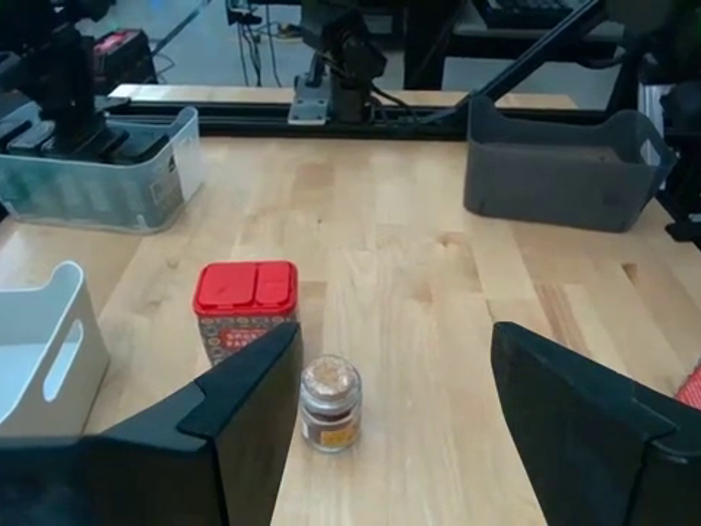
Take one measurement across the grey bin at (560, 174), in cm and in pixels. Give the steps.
Actual size ≈ 18.9 cm
Opposite edges: (467, 156), (665, 175)
Size in the image = √((665 − 467)² + (175 − 156)²) = 199 px
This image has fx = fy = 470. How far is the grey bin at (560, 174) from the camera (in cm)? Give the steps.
Distance from the camera = focal length × actual size ÷ size in the image = 470 × 18.9 ÷ 199 = 44.6 cm
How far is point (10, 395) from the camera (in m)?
0.33
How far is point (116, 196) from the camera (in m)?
0.45
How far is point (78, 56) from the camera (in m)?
0.41
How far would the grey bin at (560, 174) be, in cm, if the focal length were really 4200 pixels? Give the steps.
Distance from the camera = focal length × actual size ÷ size in the image = 4200 × 18.9 ÷ 199 = 398.9 cm
